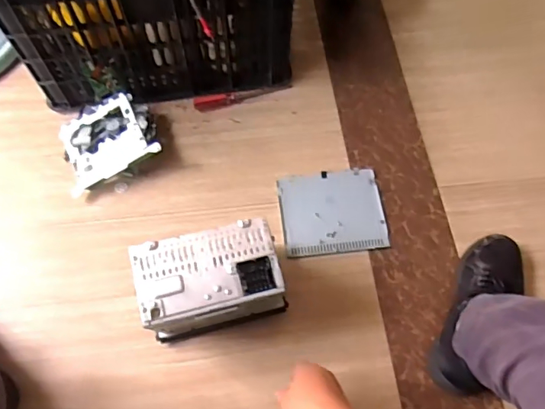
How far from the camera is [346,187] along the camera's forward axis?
34.91 inches

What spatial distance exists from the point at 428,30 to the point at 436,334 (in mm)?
677

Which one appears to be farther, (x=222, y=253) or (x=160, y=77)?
(x=160, y=77)

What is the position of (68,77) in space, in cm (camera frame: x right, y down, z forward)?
(-39.0, -24.3, 92.1)

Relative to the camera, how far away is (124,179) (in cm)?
89.2

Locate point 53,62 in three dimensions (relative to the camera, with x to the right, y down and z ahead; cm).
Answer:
(-40.2, -25.9, 88.3)

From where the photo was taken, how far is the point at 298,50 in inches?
42.89

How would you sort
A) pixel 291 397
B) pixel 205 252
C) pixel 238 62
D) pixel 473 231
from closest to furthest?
pixel 291 397, pixel 205 252, pixel 473 231, pixel 238 62

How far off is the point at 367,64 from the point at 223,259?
61.8cm

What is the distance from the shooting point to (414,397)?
0.717 m

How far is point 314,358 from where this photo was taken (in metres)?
0.742

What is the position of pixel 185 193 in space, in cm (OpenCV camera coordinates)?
(-16.1, -2.0, 89.0)

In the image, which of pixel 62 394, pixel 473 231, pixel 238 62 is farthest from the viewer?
pixel 238 62

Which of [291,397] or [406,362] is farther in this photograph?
[406,362]

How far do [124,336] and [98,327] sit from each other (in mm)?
43

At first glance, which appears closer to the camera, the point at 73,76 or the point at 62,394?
the point at 62,394

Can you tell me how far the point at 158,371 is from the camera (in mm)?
735

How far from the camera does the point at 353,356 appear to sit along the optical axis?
29.23 inches

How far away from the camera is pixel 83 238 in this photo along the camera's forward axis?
0.870 metres

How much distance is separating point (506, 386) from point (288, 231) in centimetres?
41.5

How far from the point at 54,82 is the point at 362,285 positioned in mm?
686

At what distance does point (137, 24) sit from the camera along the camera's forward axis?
828 millimetres

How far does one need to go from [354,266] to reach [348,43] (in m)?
0.530
